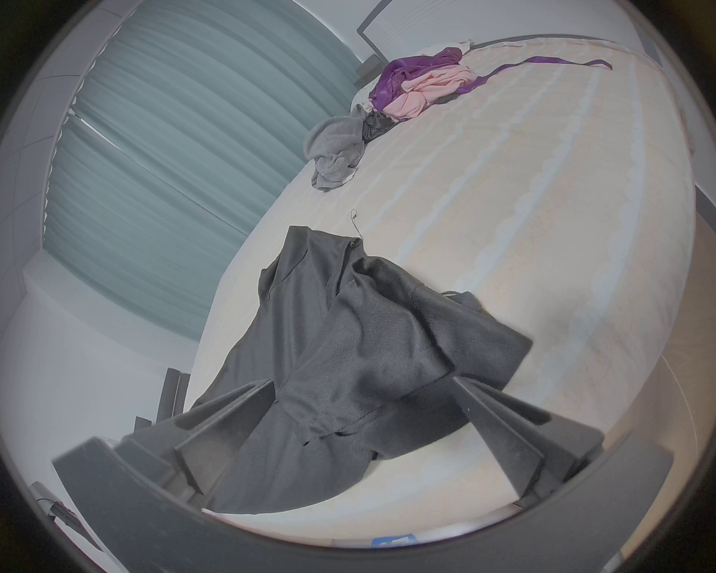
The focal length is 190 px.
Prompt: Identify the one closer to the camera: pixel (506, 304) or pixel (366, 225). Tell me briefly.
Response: Pixel (506, 304) is closest.

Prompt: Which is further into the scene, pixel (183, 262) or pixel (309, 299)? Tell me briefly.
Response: Pixel (183, 262) lies farther out.

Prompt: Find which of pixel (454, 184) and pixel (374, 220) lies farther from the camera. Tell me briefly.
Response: The farther one is pixel (374, 220).

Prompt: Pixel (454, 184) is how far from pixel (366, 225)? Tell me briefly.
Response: Around 120 millimeters.

